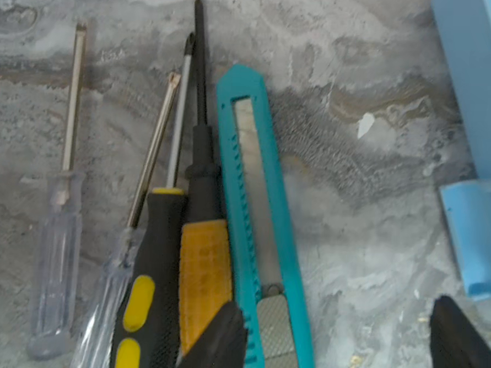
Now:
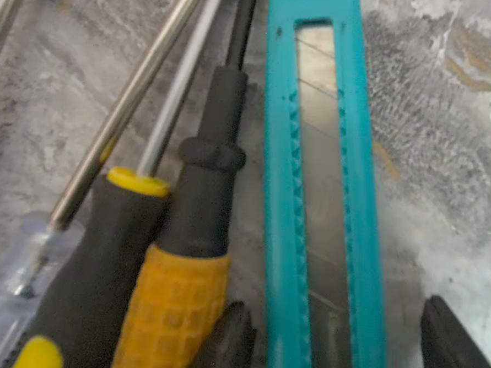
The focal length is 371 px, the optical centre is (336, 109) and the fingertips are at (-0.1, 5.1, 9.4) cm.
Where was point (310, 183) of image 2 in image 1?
[248, 182]
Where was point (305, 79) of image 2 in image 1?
[240, 128]
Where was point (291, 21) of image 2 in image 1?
[229, 99]
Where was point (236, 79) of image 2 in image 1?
[206, 130]
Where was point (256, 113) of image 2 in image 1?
[218, 147]
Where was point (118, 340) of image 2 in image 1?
[179, 268]
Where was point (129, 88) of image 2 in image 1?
[153, 142]
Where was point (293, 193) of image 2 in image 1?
[239, 188]
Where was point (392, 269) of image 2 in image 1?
[309, 227]
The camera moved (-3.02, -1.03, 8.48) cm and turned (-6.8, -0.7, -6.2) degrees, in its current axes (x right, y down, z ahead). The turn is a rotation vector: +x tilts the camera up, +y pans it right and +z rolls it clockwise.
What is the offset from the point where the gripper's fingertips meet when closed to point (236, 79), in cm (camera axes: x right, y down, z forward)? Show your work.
In image 1: (206, 130)
Lens distortion: small, but non-square pixels can throw off triangulation
Depth by eye ≈ 9.5 cm
Right of the camera = (x − centre x) × depth ÷ focal length = (236 − 336) × 9.5 ÷ 371 = -2.6 cm
Down from the camera = (y − centre y) × depth ÷ focal length = (79 − 109) × 9.5 ÷ 371 = -0.8 cm
Offset = (right, down, depth) − fingertips = (-2.6, -0.8, 9.5) − (-0.1, 5.1, 9.4) = (-2.5, -5.9, 0.1) cm
Between the fingers? no
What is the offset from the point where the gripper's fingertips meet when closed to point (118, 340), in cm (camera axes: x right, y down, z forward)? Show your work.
In image 1: (179, 268)
Lens distortion: small
Without the rotation = (179, 268) rotated by (6.8, 0.7, 6.2) degrees = (177, 201)
Disparity in y = 201 − 340 = -139 px
Pixels from centre = 201 − 109 = 92 px
Depth = (focal length × move down − pixels from centre × move ahead) ÷ disparity = (371 × (-1.03) − 92 × 8.48) ÷ (-139) = (-382.13 − 780.16) ÷ (-139) = -1162.29 ÷ (-139) = 8.4 cm
Right of the camera ≈ -4.9 cm
Down from the camera ≈ 4.8 cm
Offset = (right, down, depth) − fingertips = (-4.9, 4.8, 8.4) − (-0.1, 5.1, 9.4) = (-4.8, -0.3, -1.0) cm
Between the fingers? maybe
